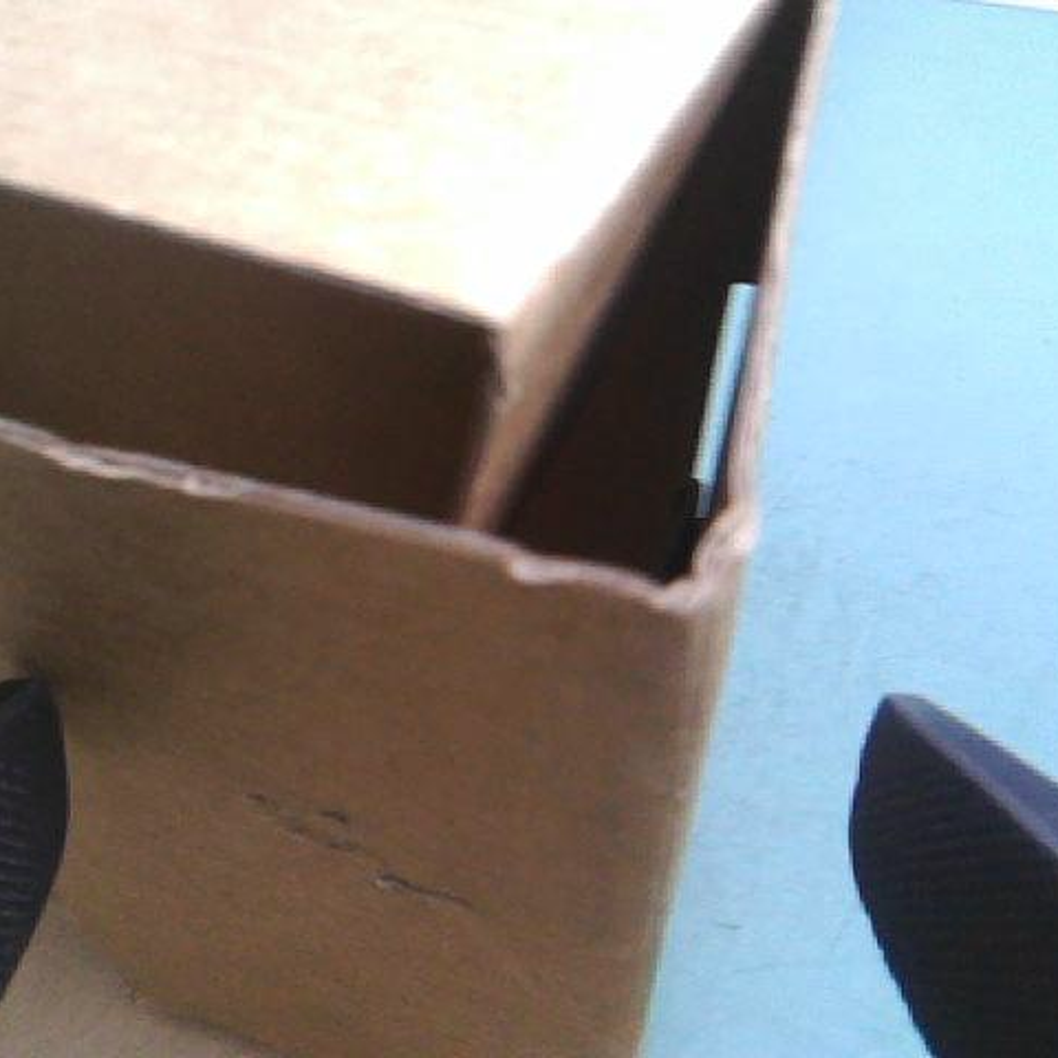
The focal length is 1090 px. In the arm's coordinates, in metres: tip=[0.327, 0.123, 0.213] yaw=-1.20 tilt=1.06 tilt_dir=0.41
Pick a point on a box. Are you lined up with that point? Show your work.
Box: at (382, 743)
Spot straight below the gripper: (496, 1055)
Offset right in the image ≈ -0.007 m
Offset up in the image ≈ -0.006 m (as if seen from straight overhead; perspective puts the point's pixel above the landing spot)
Image right, in the arm's axes = (cos(yaw), sin(yaw)) = (cos(-1.20), sin(-1.20)) = (0.362, -0.932)
Image up, in the arm's axes = (-sin(yaw), cos(yaw)) = (0.932, 0.362)
Move = offset right · image right + offset up · image up = -0.007 · (0.362, -0.932) + (-0.006) · (0.932, 0.362) = (-0.008, 0.004) m
Target = tip + move = (0.327, 0.123) + (-0.008, 0.004) = (0.319, 0.127) m
Distance to move = √((-0.008)² + 0.004²) = 0.009 m
Lined up (within 0.02 m)? 0.009 < 0.02, so yes
